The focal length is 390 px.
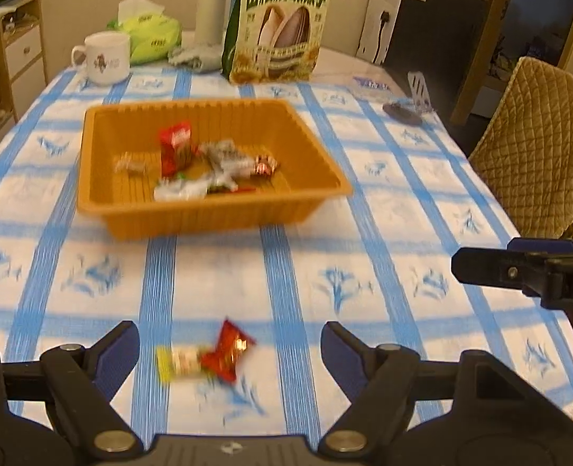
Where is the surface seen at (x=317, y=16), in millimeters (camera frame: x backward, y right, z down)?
(-677, 72, -414)

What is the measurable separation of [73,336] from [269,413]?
0.177 meters

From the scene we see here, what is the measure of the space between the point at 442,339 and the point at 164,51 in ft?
2.394

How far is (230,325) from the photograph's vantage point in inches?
12.63

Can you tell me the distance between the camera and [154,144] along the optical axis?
19.42 inches

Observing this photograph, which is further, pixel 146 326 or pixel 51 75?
pixel 51 75

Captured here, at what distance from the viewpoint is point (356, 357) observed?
0.105m

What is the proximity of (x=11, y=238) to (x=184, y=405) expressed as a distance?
0.258 meters

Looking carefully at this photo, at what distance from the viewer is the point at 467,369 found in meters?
0.084

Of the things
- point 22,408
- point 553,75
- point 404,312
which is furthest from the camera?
point 553,75

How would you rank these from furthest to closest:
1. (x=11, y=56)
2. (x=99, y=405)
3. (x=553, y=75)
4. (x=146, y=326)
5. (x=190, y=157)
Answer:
1. (x=11, y=56)
2. (x=553, y=75)
3. (x=190, y=157)
4. (x=146, y=326)
5. (x=99, y=405)

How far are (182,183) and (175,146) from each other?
0.057 meters

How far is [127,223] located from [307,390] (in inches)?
8.90

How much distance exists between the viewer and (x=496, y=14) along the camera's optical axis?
7.368 ft

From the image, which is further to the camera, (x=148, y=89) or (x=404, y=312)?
(x=148, y=89)

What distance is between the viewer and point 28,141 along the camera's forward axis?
47.0 cm

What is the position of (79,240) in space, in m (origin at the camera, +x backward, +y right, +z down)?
(-0.366, -0.212, 0.008)

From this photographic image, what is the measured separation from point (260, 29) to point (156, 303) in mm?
530

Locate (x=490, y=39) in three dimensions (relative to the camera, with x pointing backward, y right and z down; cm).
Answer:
(-240.3, 156.8, -140.4)

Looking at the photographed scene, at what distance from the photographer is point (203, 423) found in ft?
0.886

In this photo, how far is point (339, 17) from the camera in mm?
1304

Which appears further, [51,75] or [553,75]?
[51,75]

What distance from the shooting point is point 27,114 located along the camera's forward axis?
0.529 m
